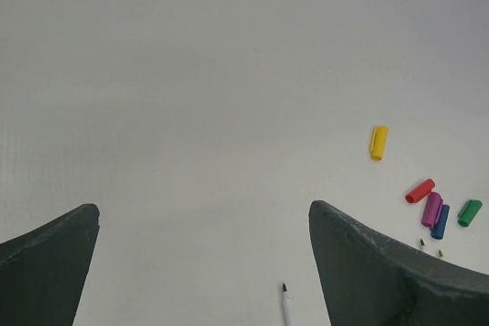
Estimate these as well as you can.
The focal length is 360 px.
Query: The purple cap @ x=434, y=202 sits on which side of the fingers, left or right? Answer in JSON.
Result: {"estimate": "right"}
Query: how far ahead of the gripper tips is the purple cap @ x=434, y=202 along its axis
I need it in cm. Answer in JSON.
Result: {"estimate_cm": 14.0}
